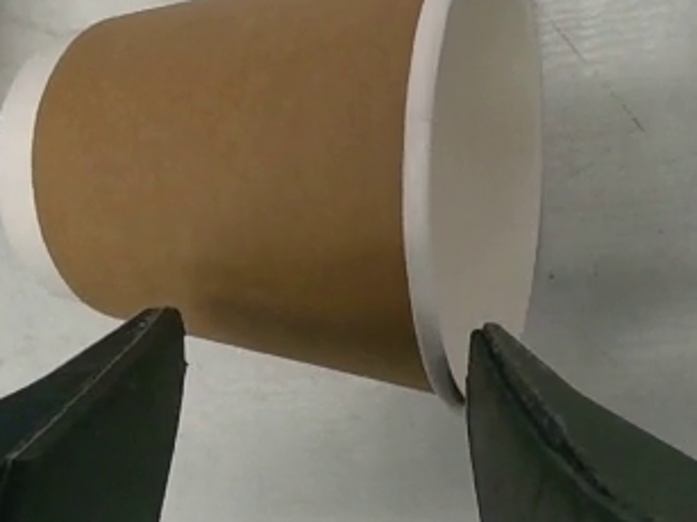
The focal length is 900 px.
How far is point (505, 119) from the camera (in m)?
0.186
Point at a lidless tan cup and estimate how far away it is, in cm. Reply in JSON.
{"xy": [298, 162], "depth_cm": 13.9}
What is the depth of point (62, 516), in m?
0.094
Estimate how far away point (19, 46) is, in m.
0.235
